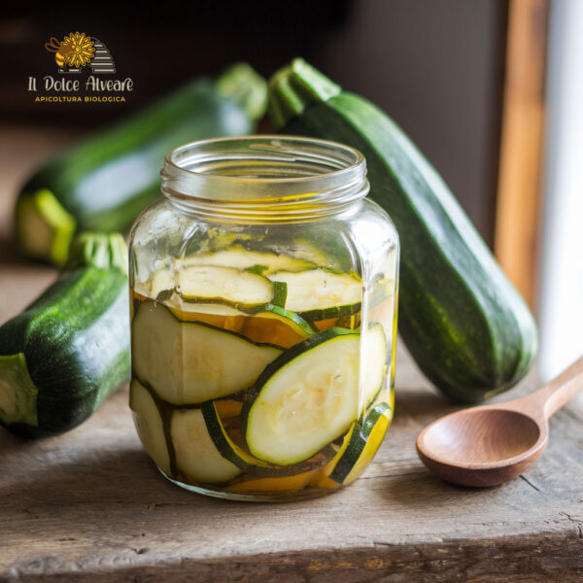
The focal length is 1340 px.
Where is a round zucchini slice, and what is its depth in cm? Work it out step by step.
Position in the image: (193, 358)
Opposite edges: (133, 342), (257, 373)
Size in pixels = √((257 - 133)² + (373 - 342)²) = 128 px
True size ≈ 4.6 cm
Distance from the camera = focal length × true size / size in pixels = 1340 × 4.6 / 128 = 48.2 cm
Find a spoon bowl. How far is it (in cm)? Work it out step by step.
Position in the image: (481, 446)
Opposite edges: (417, 452), (547, 439)
Size in pixels = √((547 - 417)² + (452 - 439)²) = 131 px
True size ≈ 5.1 cm
Distance from the camera = focal length × true size / size in pixels = 1340 × 5.1 / 131 = 52.2 cm
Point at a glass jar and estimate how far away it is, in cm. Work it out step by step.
Position in the image: (264, 319)
Opposite edges: (258, 499), (264, 135)
Size in pixels = √((264 - 258)² + (499 - 135)²) = 364 px
True size ≈ 13.1 cm
Distance from the camera = focal length × true size / size in pixels = 1340 × 13.1 / 364 = 48.2 cm
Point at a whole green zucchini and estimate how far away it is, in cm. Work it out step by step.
Position in the image: (432, 243)
Opposite edges: (301, 59), (511, 386)
Size in pixels = √((511 - 301)² + (386 - 59)²) = 389 px
True size ≈ 16.4 cm
Distance from the camera = focal length × true size / size in pixels = 1340 × 16.4 / 389 = 56.5 cm
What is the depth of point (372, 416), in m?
0.504
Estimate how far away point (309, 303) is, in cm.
47.2
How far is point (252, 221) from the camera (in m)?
0.477
